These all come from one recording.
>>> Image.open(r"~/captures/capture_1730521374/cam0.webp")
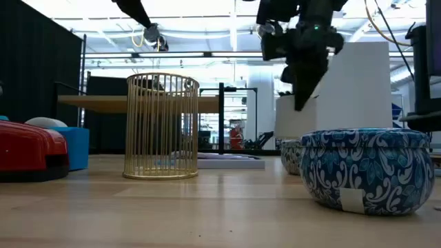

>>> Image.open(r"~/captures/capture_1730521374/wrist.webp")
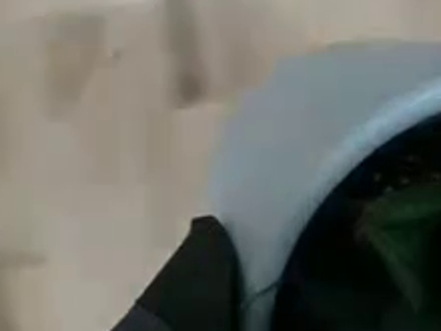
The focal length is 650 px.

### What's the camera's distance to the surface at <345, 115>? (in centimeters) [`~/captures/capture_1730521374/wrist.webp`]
8.7 centimetres

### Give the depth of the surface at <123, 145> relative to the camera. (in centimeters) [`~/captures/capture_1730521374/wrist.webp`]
20.2 centimetres

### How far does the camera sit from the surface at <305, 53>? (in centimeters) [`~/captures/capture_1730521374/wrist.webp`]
19.8 centimetres

